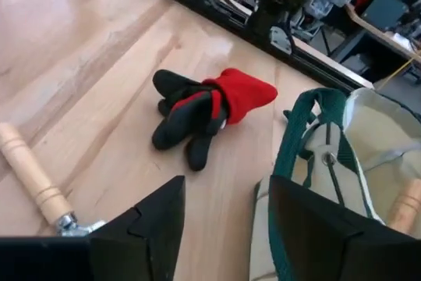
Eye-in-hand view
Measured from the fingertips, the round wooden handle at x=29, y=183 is 16 centimeters away.
